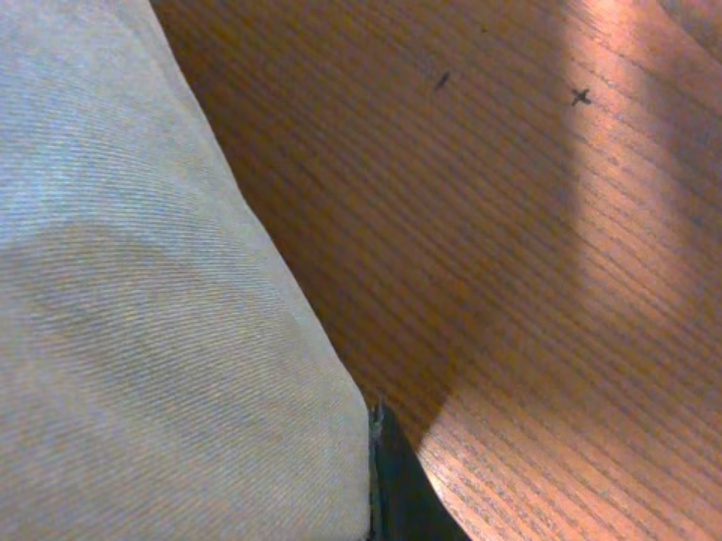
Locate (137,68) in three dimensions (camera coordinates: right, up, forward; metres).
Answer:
(-0.043, 0.039, 0.094)

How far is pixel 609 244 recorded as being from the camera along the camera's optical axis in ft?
0.430

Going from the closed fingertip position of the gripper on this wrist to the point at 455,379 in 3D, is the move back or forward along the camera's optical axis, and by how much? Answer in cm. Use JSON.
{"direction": "forward", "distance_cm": 4.1}

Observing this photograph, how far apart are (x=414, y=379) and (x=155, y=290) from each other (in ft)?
0.270

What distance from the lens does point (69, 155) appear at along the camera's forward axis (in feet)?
0.247

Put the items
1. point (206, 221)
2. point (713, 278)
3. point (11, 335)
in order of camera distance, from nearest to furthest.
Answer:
point (11, 335)
point (206, 221)
point (713, 278)

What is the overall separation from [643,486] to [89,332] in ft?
0.441

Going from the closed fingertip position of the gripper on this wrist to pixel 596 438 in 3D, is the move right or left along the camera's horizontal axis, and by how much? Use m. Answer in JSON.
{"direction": "right", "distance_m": 0.062}

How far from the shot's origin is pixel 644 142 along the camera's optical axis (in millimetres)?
131

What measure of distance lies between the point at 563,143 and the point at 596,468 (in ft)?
0.289

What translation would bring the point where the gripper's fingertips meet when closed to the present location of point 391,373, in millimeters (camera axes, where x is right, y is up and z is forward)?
(9, 5, 44)

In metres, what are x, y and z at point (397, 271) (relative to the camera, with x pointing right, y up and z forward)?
(0.011, 0.000, 0.140)

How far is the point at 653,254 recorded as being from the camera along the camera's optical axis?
0.129 meters

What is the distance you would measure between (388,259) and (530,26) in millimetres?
78

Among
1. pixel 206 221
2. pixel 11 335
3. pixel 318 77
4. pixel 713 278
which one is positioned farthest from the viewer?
pixel 318 77

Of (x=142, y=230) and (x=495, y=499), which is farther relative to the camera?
(x=495, y=499)

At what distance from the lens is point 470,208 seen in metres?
0.138

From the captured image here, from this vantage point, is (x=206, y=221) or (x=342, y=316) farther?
(x=342, y=316)

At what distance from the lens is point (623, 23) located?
0.134 metres

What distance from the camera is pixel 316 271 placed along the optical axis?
0.144m

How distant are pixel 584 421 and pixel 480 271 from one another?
0.159 feet

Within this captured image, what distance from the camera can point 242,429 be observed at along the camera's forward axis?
0.246ft

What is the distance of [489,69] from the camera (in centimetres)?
13.9

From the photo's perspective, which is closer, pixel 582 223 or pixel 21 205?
pixel 21 205

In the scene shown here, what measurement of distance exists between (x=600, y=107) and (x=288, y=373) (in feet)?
0.367

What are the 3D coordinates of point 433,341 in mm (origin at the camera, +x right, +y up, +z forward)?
(20, -20, 137)

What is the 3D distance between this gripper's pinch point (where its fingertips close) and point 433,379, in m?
0.046
